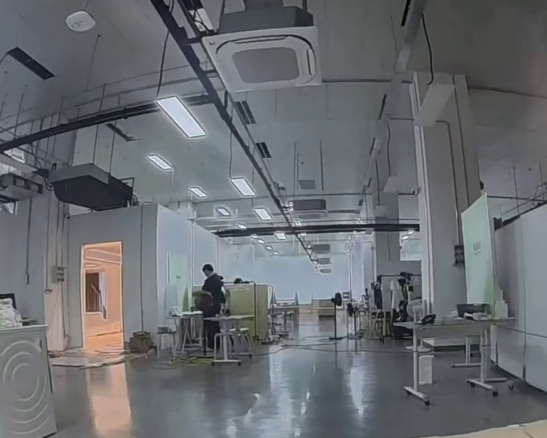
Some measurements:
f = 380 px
the spot at pixel x=330, y=377 depth (from camera):
4.2 metres.
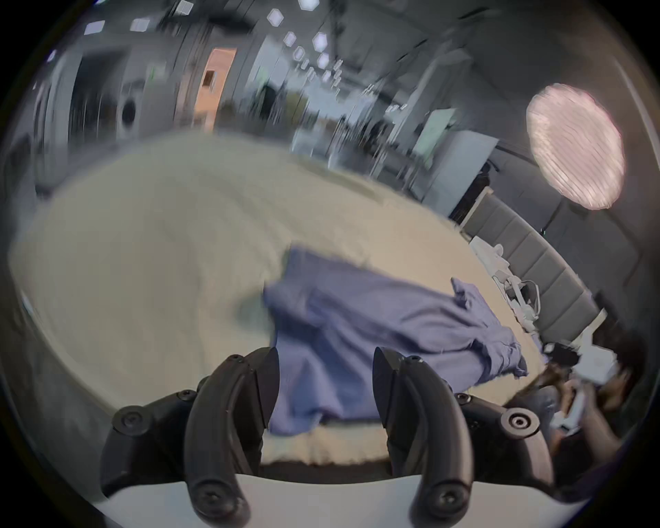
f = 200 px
the spot at pixel x=392, y=155 depth (from camera):
3.0 metres.
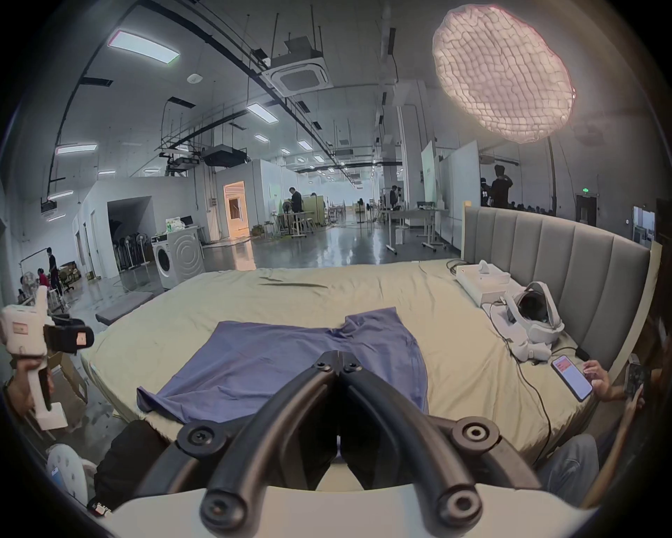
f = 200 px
the spot at pixel x=228, y=153 depth (from camera):
5.4 metres.
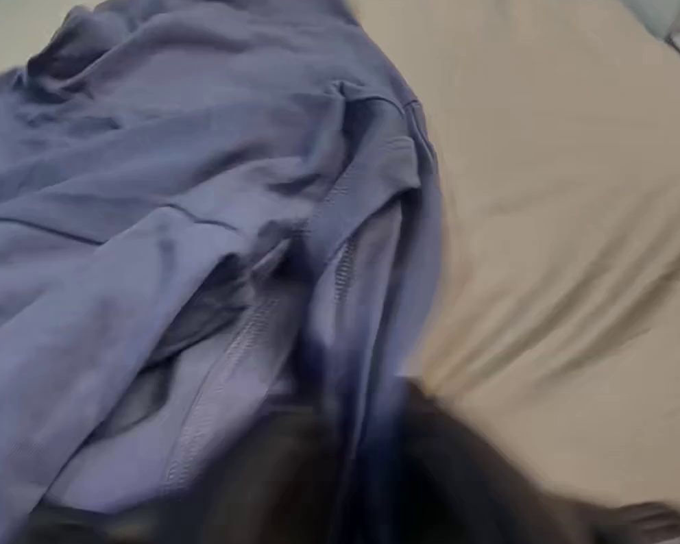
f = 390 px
the spot at pixel x=274, y=246 depth (from camera):
0.1 metres.
